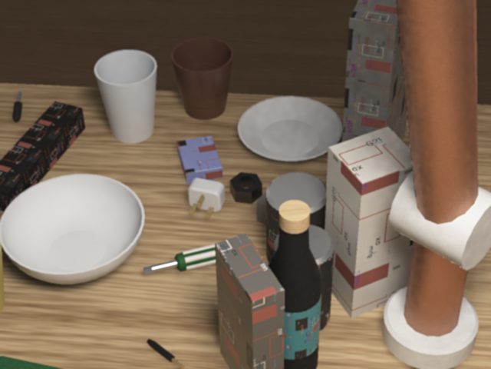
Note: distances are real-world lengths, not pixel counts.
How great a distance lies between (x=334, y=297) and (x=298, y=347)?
14.6 centimetres

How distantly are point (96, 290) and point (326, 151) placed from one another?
372 millimetres

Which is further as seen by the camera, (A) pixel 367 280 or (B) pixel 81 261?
(B) pixel 81 261

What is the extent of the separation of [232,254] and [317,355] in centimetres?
18.3

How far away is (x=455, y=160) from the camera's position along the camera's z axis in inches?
35.40

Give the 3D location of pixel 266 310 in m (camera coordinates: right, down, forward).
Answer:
(0.021, 0.124, 0.973)

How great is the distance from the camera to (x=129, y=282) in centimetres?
121.4

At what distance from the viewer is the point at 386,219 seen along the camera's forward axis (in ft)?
3.543

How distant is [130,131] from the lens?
139.8 cm

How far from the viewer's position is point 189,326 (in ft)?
3.808

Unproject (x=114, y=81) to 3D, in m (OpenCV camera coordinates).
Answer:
(-0.186, -0.147, 1.414)

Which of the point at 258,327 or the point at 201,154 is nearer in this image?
the point at 258,327

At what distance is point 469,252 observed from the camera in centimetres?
98.5

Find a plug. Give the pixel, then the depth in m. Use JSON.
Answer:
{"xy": [18, 108], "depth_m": 1.461}

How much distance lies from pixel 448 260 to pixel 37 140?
61.7 centimetres

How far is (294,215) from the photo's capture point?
3.155 feet

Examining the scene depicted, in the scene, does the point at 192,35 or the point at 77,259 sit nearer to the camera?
the point at 77,259

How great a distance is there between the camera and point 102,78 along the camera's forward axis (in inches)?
54.67
